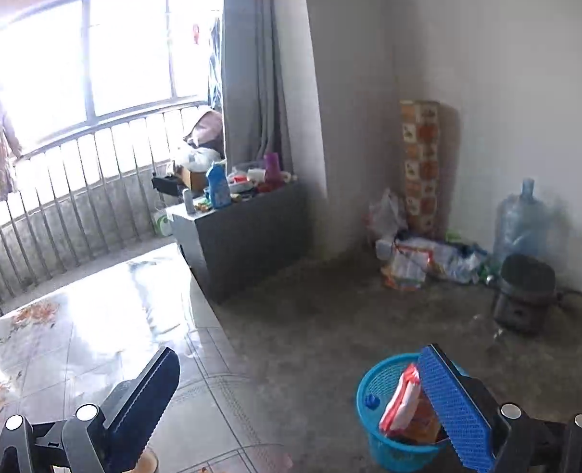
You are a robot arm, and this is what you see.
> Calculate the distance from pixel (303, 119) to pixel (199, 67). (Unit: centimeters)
It comes to 154.2 centimeters.
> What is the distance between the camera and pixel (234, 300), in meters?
Its depth is about 1.239 meters.
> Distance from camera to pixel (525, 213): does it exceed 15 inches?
yes
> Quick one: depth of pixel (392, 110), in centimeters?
Close to 147.1 centimeters.
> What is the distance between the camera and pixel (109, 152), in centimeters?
Close to 189.8 centimeters.
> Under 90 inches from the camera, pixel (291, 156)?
yes
